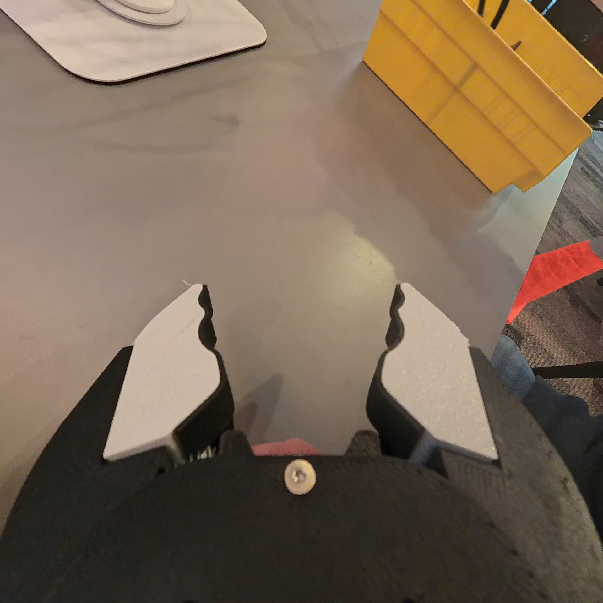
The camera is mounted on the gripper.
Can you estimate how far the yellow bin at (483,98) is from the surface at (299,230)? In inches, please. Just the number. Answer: 11.2
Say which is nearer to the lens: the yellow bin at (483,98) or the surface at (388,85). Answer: yellow bin at (483,98)
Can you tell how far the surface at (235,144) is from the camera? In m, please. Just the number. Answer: 0.231
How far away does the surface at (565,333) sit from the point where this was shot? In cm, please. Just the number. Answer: 147.4
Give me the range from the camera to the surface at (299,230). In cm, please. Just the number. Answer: 22.3
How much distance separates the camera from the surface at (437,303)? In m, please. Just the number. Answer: 0.247
